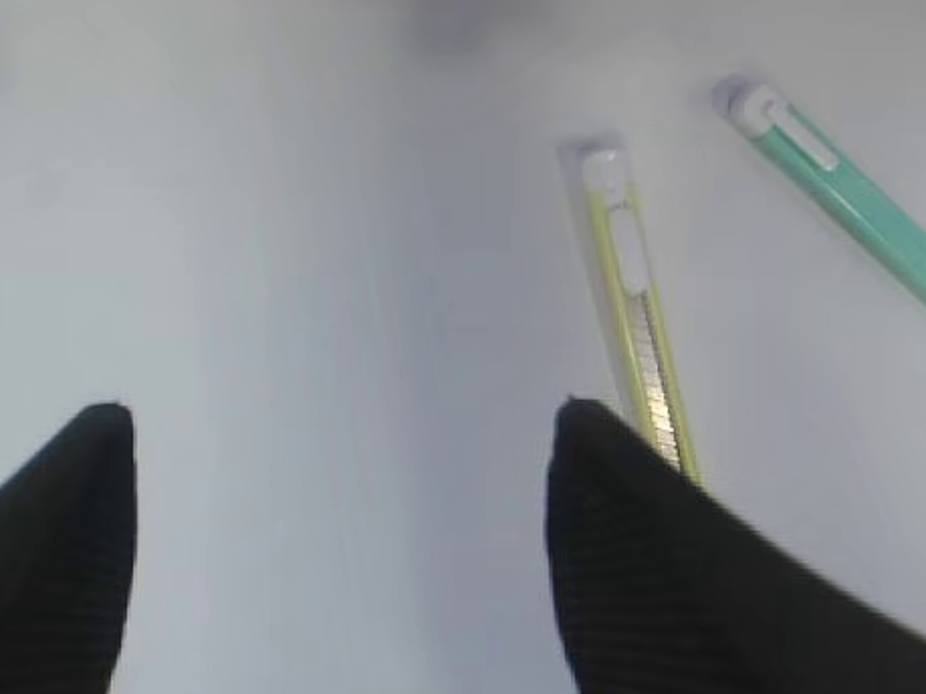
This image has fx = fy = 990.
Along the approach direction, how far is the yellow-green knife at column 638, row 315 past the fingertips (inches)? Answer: About 7.7 inches.
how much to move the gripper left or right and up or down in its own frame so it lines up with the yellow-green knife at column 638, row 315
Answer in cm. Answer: It's 10.1 centimeters right and 7.8 centimeters down in the gripper's frame.
